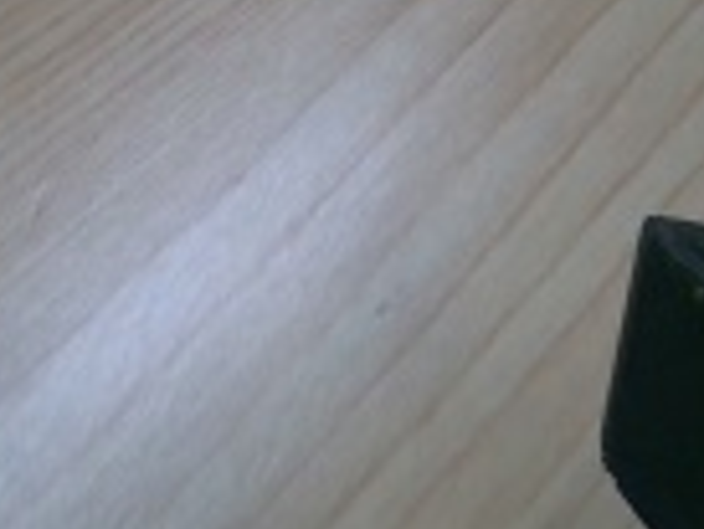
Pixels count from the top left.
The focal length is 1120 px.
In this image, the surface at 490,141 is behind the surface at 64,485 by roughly 1.5 inches.
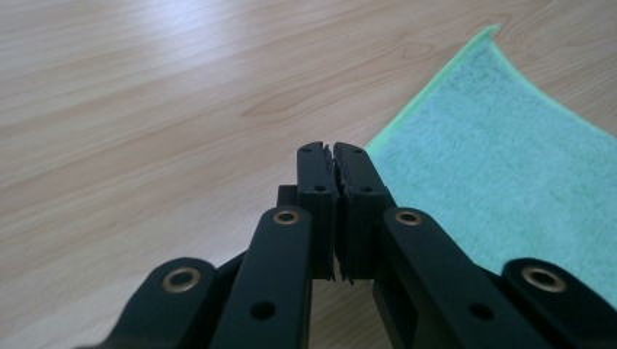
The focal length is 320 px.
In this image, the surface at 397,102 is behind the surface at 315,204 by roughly 4.5 inches.
